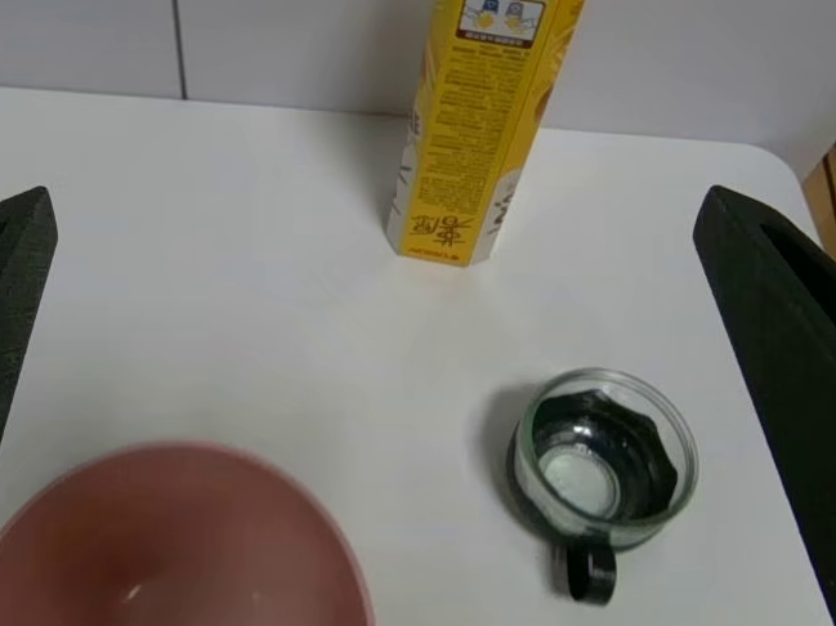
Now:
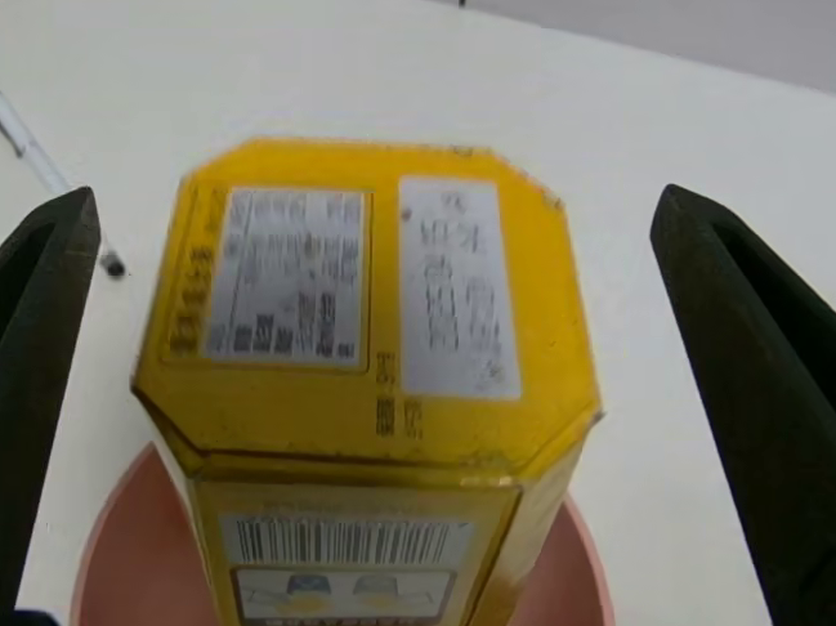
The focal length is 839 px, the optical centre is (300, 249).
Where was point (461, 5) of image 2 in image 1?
[186, 99]
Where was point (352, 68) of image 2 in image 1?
[101, 173]
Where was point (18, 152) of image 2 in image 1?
out of view
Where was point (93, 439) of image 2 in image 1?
out of view
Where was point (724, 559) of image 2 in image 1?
[466, 514]
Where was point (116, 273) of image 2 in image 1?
out of view
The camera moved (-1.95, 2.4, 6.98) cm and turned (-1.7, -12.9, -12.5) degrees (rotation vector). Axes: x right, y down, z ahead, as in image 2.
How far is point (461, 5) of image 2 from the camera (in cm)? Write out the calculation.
In image 1: (186, 99)
Lens distortion: small
With the camera's turn undone = (186, 99) rotated by (1.7, 12.9, 12.5) degrees = (412, 73)
Parallax in y = 73 − 5 = 68 px
Pixels from centre = 73 − 249 = -176 px
Depth = (focal length × move down − pixels from centre × move ahead) / parallax = (839 × 2.4 − (-176) × 6.98) / 68 = (2013.6 − (-1228.48)) / 68 = 3242.08 / 68 = 47.7 cm
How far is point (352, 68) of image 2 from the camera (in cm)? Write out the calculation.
In image 1: (101, 173)
Lens distortion: small
With the camera's turn undone = (101, 173) rotated by (1.7, 12.9, 12.5) degrees = (315, 130)
Parallax in y = 130 − 68 = 62 px
Pixels from centre = 130 − 249 = -119 px
Depth = (focal length × move down − pixels from centre × move ahead) / parallax = (839 × 2.4 − (-119) × 6.98) / 62 = (2013.6 − (-830.62)) / 62 = 2844.22 / 62 = 45.9 cm
